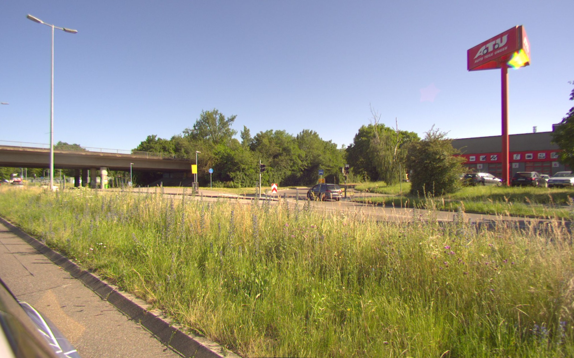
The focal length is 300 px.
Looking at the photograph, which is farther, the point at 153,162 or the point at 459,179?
the point at 153,162

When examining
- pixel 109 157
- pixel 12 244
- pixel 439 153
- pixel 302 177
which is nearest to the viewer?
pixel 12 244

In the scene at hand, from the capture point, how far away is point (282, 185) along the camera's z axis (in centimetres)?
7023

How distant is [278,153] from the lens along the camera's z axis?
7109 centimetres

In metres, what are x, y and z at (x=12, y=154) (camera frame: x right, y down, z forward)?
(-43.07, -3.69, 47.58)

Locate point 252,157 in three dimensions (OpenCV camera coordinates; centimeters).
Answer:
(-658, -451, 6546)

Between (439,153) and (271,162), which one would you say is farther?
(271,162)

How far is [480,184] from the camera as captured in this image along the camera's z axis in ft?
91.1

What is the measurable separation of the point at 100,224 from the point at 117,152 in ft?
185

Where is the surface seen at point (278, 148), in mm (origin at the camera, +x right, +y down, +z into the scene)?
(-1030, -6832, 71507)

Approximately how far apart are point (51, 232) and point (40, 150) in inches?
2197

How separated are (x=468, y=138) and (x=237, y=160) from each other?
135 feet

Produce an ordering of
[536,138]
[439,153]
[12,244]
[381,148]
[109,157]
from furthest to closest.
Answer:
[109,157]
[536,138]
[381,148]
[439,153]
[12,244]

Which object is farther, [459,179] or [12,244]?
[459,179]

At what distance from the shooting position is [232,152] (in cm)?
6875

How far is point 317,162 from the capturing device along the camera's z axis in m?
79.9

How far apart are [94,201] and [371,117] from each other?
3382cm

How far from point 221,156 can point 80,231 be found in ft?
197

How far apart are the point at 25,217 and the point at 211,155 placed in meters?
55.8

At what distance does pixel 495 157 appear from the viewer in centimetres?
4589

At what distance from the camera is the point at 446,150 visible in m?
26.5

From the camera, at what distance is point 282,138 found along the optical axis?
7481 cm

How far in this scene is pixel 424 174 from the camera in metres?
27.8
